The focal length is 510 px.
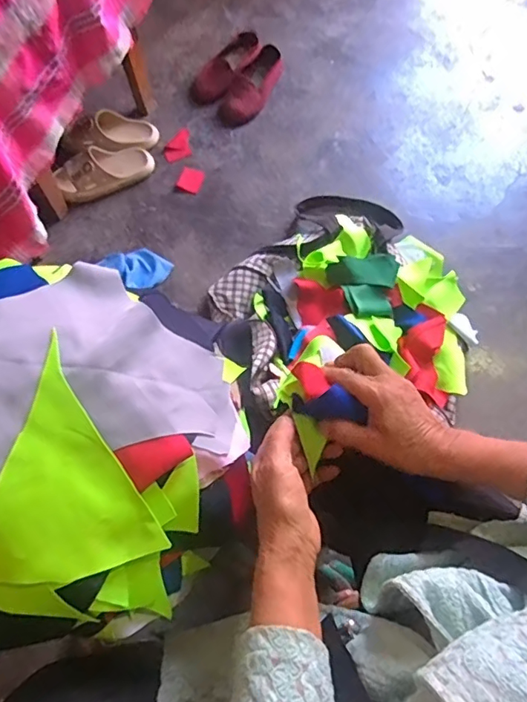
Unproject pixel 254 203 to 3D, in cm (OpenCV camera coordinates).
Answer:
(-1.8, -31.8, 111.2)

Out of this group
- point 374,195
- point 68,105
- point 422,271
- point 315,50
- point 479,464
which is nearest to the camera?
point 479,464

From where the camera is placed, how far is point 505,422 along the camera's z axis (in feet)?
3.08

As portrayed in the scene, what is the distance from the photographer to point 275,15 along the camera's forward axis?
1359 mm

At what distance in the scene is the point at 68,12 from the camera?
741 millimetres

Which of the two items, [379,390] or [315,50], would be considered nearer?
[379,390]

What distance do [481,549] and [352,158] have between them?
0.98 meters

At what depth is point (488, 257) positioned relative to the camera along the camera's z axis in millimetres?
1079

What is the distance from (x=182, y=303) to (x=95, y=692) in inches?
27.58

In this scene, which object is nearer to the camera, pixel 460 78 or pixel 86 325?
pixel 86 325

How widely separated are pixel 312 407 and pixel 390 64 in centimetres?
119.3

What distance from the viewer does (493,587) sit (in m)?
0.37

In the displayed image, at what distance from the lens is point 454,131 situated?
1219 millimetres

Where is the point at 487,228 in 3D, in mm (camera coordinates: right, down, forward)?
(482, -264, 1107)

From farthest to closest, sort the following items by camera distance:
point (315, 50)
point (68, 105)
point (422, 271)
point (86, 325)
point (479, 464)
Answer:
point (315, 50)
point (422, 271)
point (68, 105)
point (86, 325)
point (479, 464)

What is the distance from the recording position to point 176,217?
1.10m

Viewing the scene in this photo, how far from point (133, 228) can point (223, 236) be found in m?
0.19

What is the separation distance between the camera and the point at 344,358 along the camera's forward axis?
0.47 m

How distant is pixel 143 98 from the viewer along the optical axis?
117.5cm

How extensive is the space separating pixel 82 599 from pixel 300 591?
7.12 inches

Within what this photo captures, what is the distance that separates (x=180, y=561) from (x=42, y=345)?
23.0cm

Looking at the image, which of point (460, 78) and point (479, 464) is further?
point (460, 78)

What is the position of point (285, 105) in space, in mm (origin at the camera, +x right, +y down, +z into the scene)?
(53, -593, 1239)
